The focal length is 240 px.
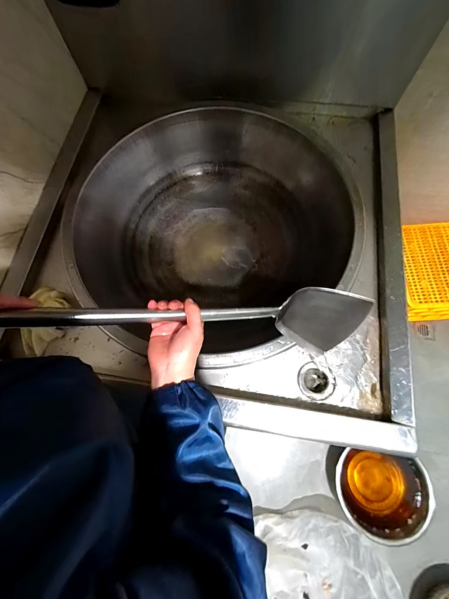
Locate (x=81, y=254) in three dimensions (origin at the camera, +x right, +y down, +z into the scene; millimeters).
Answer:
(-427, -136, 732)

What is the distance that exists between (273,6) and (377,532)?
177.3cm

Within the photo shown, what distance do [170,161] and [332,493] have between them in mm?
1474

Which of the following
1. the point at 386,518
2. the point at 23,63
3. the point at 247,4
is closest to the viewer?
the point at 247,4

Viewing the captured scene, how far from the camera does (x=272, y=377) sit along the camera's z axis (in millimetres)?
573

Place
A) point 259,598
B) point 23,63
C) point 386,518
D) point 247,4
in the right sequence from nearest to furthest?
point 259,598 → point 247,4 → point 23,63 → point 386,518

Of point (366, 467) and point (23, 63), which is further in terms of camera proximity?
point (366, 467)

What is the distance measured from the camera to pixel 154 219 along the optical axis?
2.695 feet

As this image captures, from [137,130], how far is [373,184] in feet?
2.27

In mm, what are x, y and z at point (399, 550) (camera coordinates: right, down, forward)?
(750, 1074, 1046)

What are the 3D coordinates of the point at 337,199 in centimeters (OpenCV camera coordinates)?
(32.1, -28.3, 69.4)

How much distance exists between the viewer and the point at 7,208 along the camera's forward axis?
0.61 meters

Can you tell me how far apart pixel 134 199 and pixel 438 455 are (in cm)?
164.6

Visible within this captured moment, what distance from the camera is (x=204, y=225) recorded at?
0.85 meters

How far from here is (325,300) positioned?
0.42m

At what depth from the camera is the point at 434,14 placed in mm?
546

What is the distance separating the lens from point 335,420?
502mm

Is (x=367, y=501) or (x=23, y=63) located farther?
(x=367, y=501)

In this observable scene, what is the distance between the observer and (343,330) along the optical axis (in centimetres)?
45.9

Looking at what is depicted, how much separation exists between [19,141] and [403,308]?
3.311ft

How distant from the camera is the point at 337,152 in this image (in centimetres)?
67.9

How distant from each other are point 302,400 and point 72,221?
0.74 m

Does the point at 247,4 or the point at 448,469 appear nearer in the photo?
the point at 247,4
